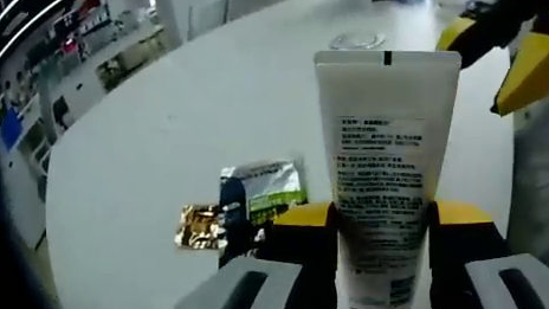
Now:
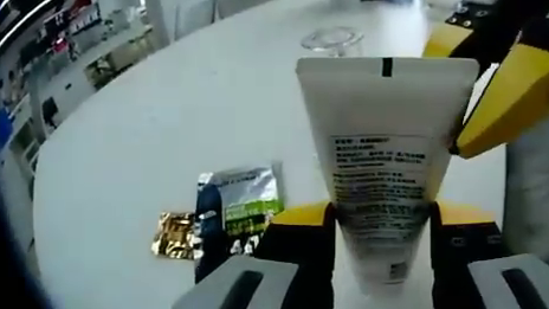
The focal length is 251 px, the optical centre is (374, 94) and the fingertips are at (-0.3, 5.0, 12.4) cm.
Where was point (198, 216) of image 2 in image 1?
[221, 207]
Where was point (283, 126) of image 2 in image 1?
[302, 122]
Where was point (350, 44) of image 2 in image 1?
[374, 47]
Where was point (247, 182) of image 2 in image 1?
[270, 175]
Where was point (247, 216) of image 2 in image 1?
[271, 206]
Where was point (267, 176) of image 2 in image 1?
[289, 170]
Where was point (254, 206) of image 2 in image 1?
[278, 197]
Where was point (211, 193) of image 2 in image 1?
[234, 186]
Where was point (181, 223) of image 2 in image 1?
[205, 215]
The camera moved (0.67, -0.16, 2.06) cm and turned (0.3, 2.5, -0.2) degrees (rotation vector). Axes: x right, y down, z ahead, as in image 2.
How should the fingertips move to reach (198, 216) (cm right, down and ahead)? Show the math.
Match in image 1: (221, 207)
Lens distortion: too large to triangulate
Estimated depth ≈ 20.4 cm
Right of the camera ≈ -19.8 cm
Down from the camera ≈ 13.5 cm
Offset = (right, down, depth) − fingertips = (-19.8, 13.5, 20.4) − (-0.3, 5.0, 12.4) = (-19.5, 8.5, 8.0) cm
Would closing now pinch that exact spot? no
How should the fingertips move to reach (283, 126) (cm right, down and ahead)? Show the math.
Match in image 1: (302, 122)
Lens distortion: small
Without the rotation = (302, 122) rotated by (-0.3, -2.5, 0.2) degrees = (290, 123)
Shift in x = 290 − 283 = 7 px, too small to triangulate
Estimated depth ≈ 34.7 cm
Right of the camera ≈ -13.4 cm
Down from the camera ≈ 4.6 cm
Offset = (right, down, depth) − fingertips = (-13.4, 4.6, 34.7) − (-0.3, 5.0, 12.4) = (-13.1, -0.4, 22.3) cm
Would closing now pinch that exact spot? no
